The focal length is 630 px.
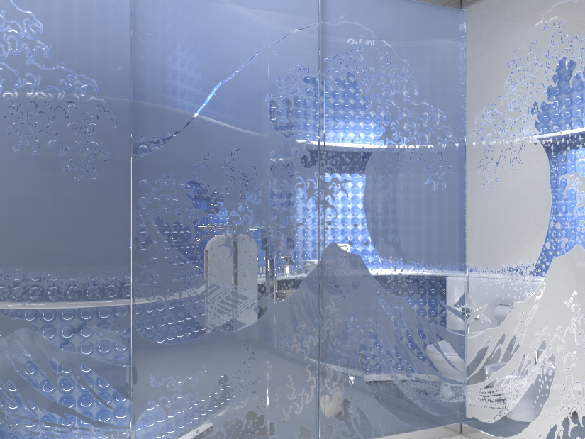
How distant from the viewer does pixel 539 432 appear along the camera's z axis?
347 cm

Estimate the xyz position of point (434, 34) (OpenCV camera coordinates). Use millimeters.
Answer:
(872, -1140, 3922)

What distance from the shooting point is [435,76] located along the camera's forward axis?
3921 millimetres

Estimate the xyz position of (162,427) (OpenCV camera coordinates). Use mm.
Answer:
(-653, 1045, 3129)

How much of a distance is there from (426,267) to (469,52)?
135 cm

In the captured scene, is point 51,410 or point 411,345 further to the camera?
point 411,345

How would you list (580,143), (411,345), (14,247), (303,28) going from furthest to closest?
1. (411,345)
2. (303,28)
3. (580,143)
4. (14,247)

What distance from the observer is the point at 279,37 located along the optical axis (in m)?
3.45

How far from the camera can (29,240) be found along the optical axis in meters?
2.87

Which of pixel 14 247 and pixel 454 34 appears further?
pixel 454 34

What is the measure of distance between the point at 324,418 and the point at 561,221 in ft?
5.46

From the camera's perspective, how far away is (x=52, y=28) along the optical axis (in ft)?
9.59

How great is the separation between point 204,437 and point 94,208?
1.30 metres

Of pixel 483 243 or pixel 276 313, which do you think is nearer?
pixel 276 313

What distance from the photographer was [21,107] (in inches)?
112

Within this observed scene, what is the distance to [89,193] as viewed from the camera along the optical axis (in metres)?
2.99

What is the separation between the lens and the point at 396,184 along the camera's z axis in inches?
149

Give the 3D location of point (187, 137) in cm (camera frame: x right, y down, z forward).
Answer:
(-54, -42, 320)

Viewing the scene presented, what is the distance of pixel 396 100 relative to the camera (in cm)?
378

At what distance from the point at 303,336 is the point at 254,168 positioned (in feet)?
3.19

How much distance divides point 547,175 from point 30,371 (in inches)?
110

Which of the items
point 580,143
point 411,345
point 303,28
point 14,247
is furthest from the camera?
point 411,345

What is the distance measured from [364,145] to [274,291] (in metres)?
1.01
